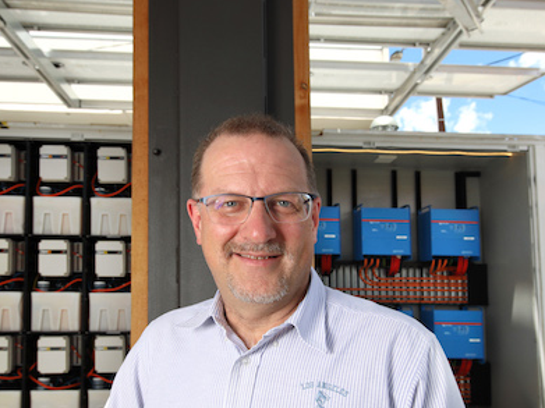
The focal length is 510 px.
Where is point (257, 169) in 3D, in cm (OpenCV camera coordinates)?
(-3, -8, 115)

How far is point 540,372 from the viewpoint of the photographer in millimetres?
4541

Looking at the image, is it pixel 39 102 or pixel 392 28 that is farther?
pixel 39 102

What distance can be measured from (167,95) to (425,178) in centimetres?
483

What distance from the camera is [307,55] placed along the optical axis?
1.66m

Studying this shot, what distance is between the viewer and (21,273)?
4864mm

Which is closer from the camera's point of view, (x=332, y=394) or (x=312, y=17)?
(x=332, y=394)

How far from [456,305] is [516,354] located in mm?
831

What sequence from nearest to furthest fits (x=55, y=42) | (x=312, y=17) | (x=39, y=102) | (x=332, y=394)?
(x=332, y=394), (x=312, y=17), (x=55, y=42), (x=39, y=102)

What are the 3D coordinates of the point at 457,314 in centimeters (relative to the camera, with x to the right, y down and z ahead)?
(190, 113, 517)

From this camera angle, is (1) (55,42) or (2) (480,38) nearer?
(2) (480,38)

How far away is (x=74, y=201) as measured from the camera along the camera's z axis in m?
4.83

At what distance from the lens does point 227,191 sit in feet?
3.79

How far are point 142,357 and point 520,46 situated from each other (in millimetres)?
3883

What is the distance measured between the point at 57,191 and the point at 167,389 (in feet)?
14.2

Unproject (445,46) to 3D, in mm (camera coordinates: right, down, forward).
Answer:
(1213, -1103, 3597)

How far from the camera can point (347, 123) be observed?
843 cm

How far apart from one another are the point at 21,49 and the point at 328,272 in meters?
3.46

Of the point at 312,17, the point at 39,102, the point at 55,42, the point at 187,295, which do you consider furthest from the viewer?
the point at 39,102

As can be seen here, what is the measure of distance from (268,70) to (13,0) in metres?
2.30

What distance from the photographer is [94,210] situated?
485 centimetres

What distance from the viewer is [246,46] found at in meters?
1.60

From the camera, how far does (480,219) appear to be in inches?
228
